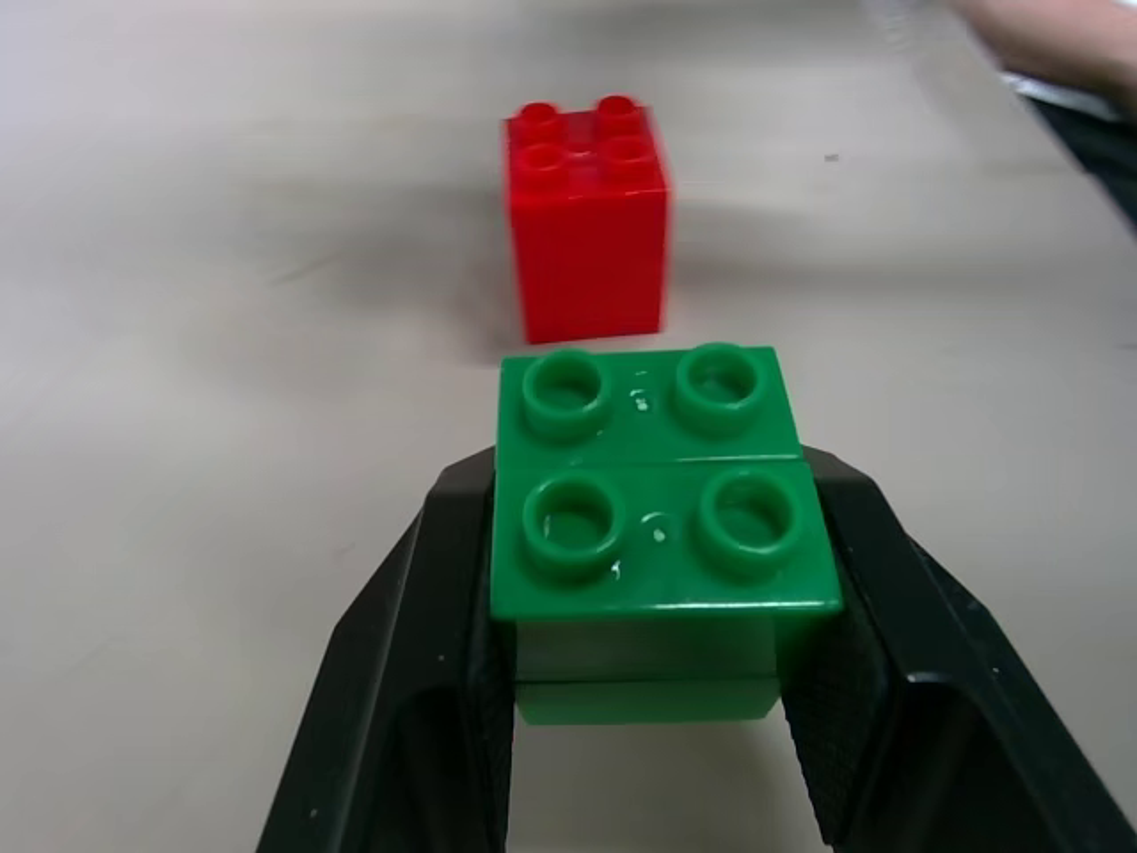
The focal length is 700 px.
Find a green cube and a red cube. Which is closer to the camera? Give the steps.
Green cube: pixel (663, 518), depth ≈ 6.8 cm
Red cube: pixel (590, 217), depth ≈ 13.2 cm
Comparison: 6.8 < 13.2
Closer: green cube
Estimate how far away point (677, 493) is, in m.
0.07
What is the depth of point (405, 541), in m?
0.07
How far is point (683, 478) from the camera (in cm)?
7.1
